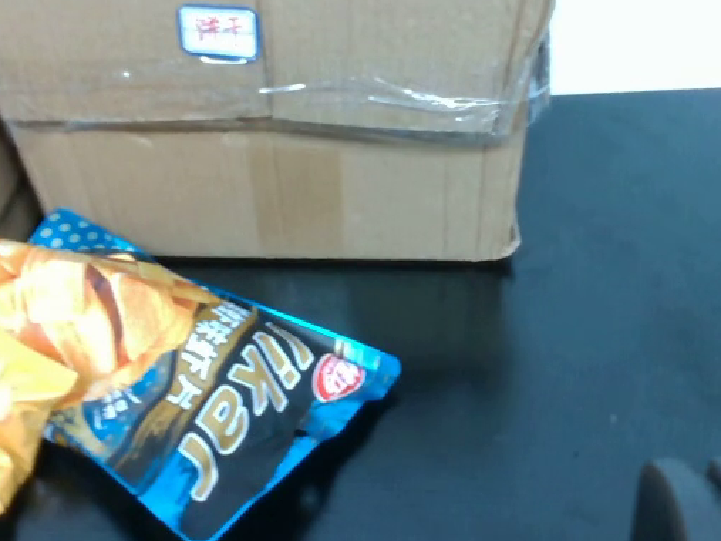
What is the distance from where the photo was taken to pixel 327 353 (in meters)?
0.436

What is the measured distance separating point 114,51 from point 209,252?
13.9 centimetres

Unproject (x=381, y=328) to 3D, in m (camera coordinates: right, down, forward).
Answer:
(0.012, 0.032, 0.481)

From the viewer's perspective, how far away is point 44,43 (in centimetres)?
43.8

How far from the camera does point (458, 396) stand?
440 millimetres

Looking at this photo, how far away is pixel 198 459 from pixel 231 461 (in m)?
0.015

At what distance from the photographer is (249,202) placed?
19.65 inches

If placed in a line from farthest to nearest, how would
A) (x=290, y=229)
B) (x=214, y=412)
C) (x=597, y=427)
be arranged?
1. (x=290, y=229)
2. (x=597, y=427)
3. (x=214, y=412)

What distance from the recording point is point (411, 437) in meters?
0.421

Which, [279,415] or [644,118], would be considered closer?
[279,415]

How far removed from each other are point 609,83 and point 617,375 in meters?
0.319

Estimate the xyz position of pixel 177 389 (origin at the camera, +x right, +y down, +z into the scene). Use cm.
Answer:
(-8.5, 5.5, 39.7)

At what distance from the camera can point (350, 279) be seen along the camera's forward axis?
0.513m

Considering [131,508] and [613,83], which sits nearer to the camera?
[131,508]

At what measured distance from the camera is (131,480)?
36.6cm

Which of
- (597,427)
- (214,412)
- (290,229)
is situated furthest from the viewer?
(290,229)

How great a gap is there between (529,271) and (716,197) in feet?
0.480

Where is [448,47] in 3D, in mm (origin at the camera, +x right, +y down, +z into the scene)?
(42, -106, 414)

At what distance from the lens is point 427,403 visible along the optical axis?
437 mm

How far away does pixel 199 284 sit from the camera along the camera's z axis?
506 mm

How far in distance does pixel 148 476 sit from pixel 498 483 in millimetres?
158

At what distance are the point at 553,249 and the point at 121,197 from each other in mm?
260

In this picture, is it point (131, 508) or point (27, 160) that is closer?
point (131, 508)
